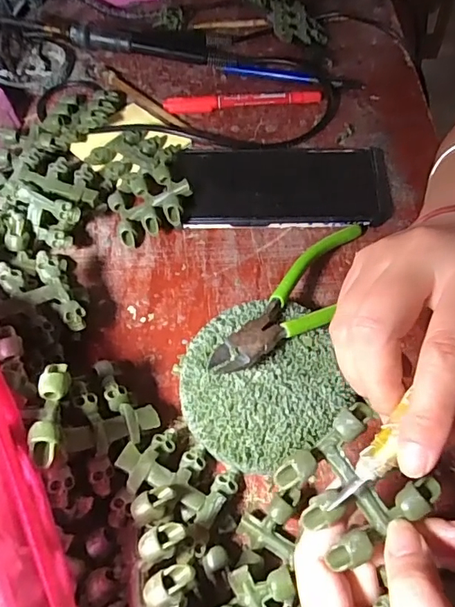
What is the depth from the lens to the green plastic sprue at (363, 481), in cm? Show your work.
Opposite edges: (337, 417), (382, 540)
Real size across the view ≈ 5.8 cm
Apparent size = √((382 - 337)² + (540 - 417)²) = 131 px
Focal length ≈ 480 px
Distance from the camera = focal length · real size / apparent size = 480 · 5.8 / 131 = 21.3 cm
